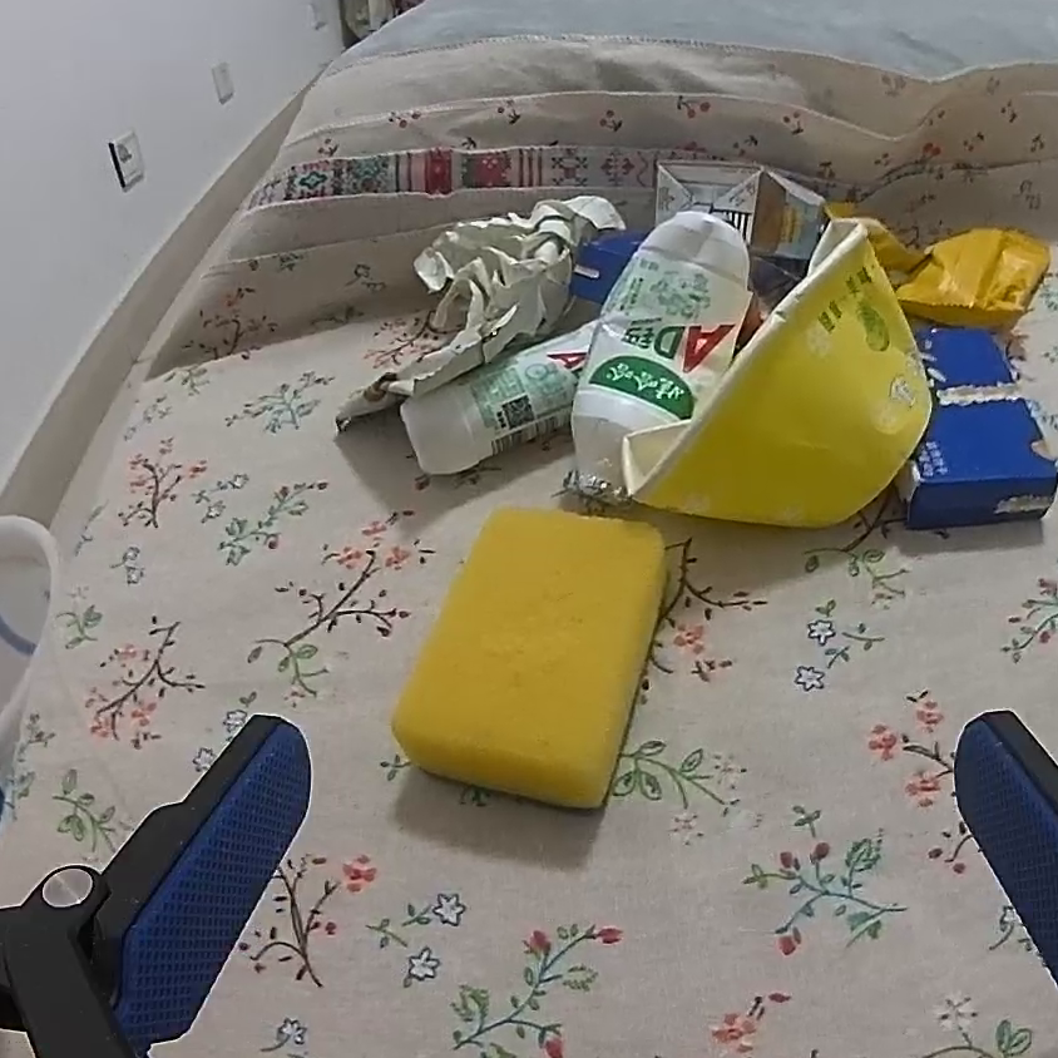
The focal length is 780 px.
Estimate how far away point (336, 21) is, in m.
2.152
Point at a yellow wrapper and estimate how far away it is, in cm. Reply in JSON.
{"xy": [978, 272], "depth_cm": 35.3}
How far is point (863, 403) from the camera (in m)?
0.246
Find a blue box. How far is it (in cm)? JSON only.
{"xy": [978, 448], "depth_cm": 26.2}
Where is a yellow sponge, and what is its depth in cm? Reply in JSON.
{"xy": [533, 673], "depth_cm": 20.6}
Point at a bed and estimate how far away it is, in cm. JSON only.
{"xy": [1009, 34], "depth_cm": 48.8}
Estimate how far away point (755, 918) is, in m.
0.182
